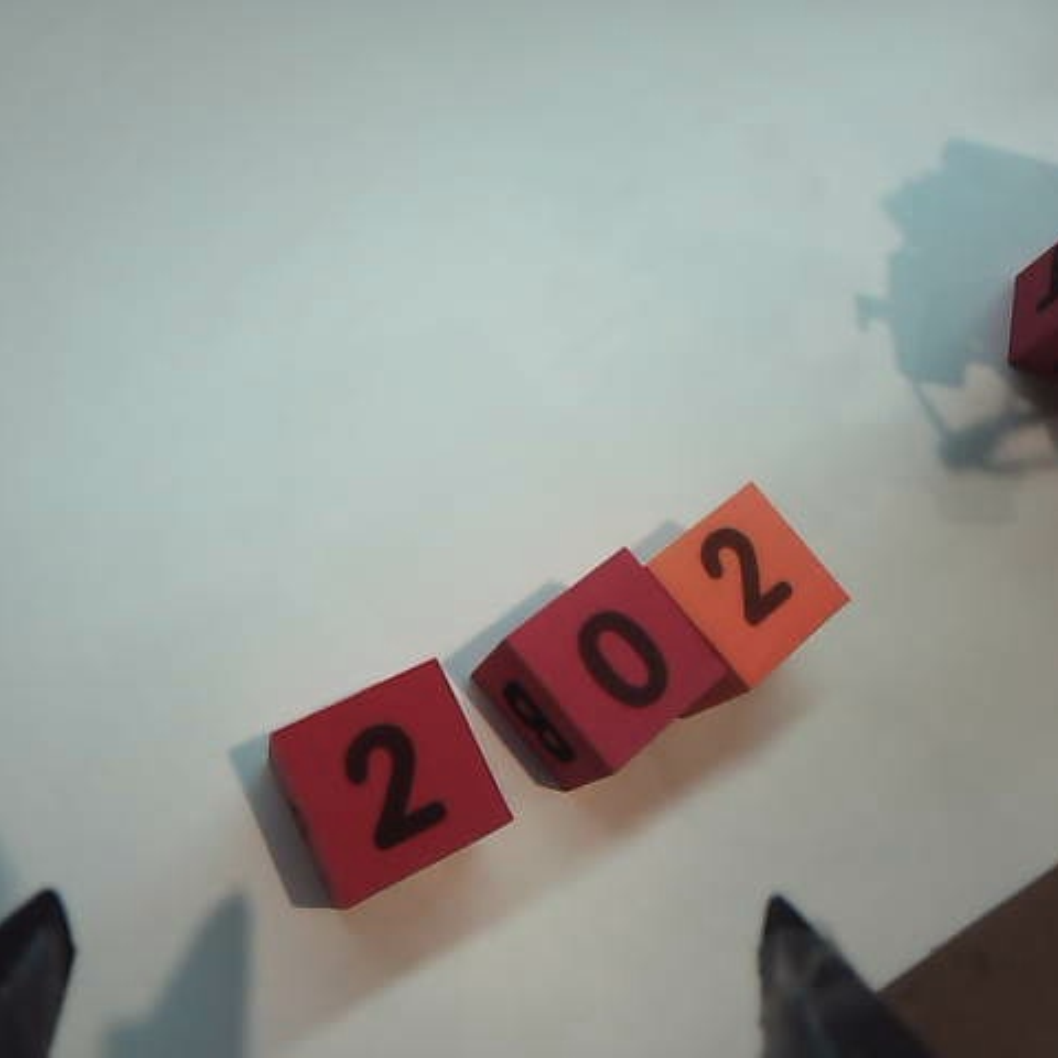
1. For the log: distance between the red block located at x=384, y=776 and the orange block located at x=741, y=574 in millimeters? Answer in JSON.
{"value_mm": 126}
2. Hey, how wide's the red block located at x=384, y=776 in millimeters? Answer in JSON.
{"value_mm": 51}
